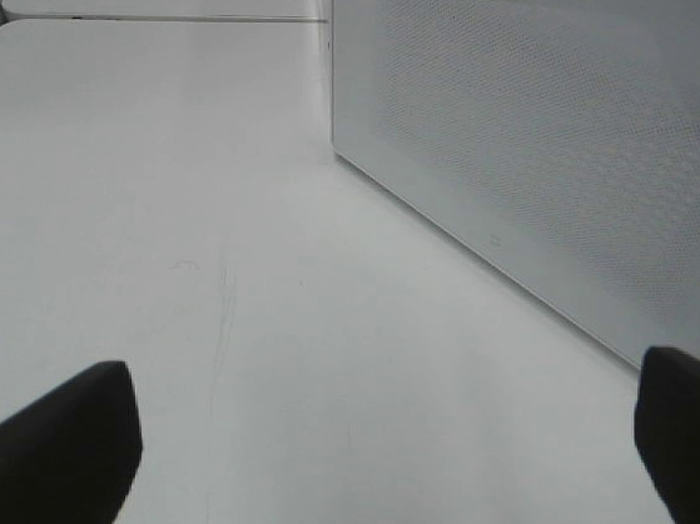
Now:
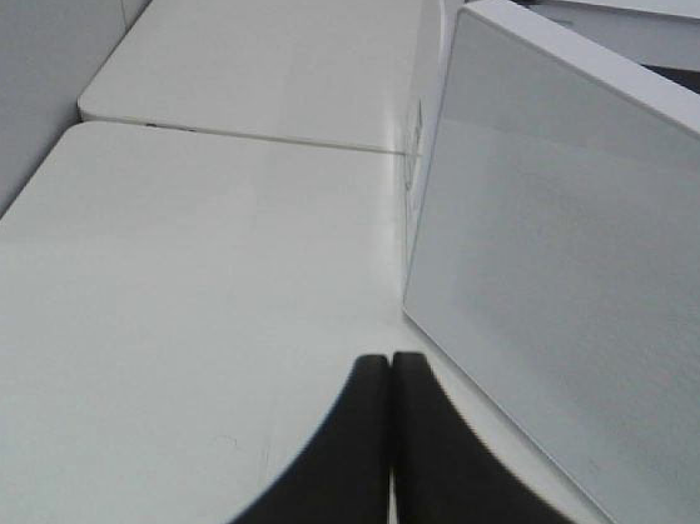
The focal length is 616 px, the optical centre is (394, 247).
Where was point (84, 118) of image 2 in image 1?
[9, 17]
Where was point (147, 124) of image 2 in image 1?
[73, 17]
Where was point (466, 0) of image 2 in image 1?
out of view
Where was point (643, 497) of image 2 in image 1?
[533, 254]
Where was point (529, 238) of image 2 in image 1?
[418, 47]
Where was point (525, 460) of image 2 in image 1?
[445, 253]
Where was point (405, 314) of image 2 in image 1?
[336, 154]
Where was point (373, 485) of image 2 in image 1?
on the gripper
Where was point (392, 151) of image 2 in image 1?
[315, 20]
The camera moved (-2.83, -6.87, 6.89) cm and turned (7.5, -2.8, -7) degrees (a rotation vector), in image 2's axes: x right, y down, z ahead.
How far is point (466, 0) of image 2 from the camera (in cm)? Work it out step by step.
Same point in image 1: out of view, so can't triangulate
Estimated depth ≈ 35.6 cm
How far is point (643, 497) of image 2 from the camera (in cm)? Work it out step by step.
Same point in image 1: (533, 254)
Lens distortion: small
With the camera's turn undone = (533, 254) rotated by (-7.5, 2.8, 7) degrees = (560, 355)
Disparity in y = 355 − 497 = -142 px
Pixels from centre = 355 − 247 = 108 px
Depth = (focal length × move down − pixels from centre × move ahead) ÷ disparity = (616 × (-6.87) − 108 × 6.89) ÷ (-142) = (-4231.92 − 744.12) ÷ (-142) = -4976.04 ÷ (-142) = 35.0 cm
